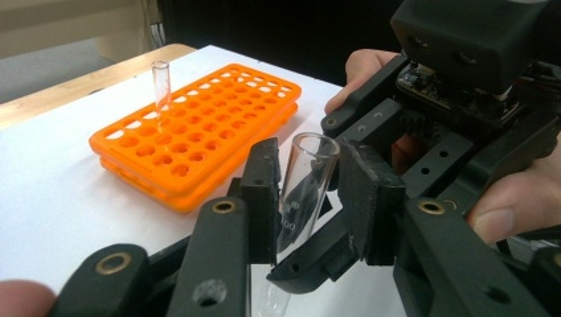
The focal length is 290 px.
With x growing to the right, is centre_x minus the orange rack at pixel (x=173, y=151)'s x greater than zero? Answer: Yes.
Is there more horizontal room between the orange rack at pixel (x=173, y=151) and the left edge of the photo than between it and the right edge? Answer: No.
